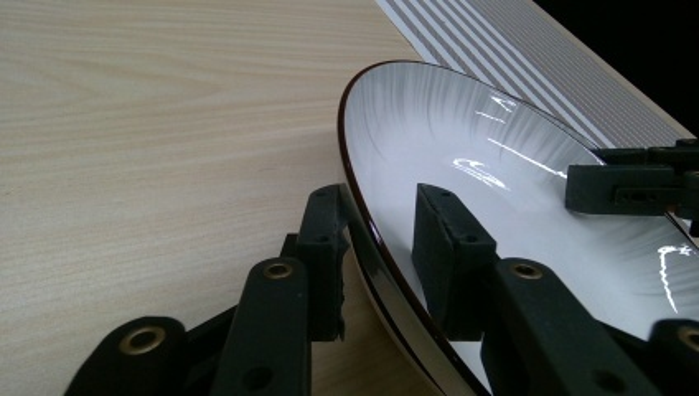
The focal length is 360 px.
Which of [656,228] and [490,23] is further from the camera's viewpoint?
[490,23]

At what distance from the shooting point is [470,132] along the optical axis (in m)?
0.196

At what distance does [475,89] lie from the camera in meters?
0.192

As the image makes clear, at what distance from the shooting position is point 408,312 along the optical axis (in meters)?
0.073

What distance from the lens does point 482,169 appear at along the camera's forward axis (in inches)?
7.80

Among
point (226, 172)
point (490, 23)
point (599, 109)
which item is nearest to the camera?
point (226, 172)

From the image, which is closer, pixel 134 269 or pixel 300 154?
pixel 134 269

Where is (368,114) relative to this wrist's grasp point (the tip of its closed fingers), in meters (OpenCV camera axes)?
(-0.001, -0.044, 0.045)

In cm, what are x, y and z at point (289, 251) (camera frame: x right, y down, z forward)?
(-1.4, 1.2, 8.4)

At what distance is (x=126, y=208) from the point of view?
0.135m

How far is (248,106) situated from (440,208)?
0.453 feet

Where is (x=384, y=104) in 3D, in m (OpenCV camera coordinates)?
(0.016, -0.044, 0.167)

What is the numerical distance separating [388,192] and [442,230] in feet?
0.259

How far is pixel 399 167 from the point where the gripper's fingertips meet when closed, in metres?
0.062

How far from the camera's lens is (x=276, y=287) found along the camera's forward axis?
0.066 metres

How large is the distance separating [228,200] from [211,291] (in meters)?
0.041

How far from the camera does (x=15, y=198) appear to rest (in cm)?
12.5

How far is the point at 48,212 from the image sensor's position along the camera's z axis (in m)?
0.125

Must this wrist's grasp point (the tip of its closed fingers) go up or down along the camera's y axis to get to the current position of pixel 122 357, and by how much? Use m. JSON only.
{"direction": "down", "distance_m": 0.016}

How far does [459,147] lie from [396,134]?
4.3 cm

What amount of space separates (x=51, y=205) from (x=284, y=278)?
0.367ft

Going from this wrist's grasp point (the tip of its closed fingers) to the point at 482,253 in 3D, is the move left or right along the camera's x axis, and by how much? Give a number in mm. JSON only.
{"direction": "right", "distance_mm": 18}

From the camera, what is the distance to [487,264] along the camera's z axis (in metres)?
0.074

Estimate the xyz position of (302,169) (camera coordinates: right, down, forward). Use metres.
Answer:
(-0.023, -0.014, 0.177)

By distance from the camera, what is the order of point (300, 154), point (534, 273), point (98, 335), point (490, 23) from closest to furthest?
point (534, 273) < point (98, 335) < point (300, 154) < point (490, 23)

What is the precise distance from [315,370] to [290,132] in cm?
11.7

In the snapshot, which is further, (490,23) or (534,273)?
(490,23)
